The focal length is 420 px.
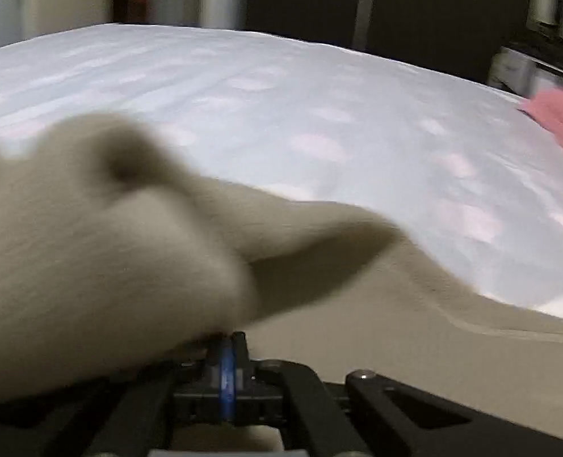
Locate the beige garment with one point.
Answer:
(10, 243)

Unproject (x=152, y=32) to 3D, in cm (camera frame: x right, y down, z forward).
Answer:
(-36.2, -57.9, 111.4)

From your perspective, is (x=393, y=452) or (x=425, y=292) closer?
(x=393, y=452)

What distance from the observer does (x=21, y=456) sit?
5.0 cm

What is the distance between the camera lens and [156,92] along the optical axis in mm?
580

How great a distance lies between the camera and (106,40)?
0.988m

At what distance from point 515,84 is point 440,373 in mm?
1648

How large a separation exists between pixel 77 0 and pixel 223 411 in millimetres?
2576

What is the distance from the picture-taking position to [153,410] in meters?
0.071

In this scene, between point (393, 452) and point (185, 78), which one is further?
point (185, 78)

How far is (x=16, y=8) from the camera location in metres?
1.614

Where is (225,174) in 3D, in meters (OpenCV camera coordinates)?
(-0.051, -0.049, 0.383)

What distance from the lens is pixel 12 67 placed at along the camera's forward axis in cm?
72.2

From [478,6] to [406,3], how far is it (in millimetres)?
377

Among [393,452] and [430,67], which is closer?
[393,452]

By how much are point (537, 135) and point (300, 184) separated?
608mm

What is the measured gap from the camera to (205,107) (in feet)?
1.774

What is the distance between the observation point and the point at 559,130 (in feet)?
2.575
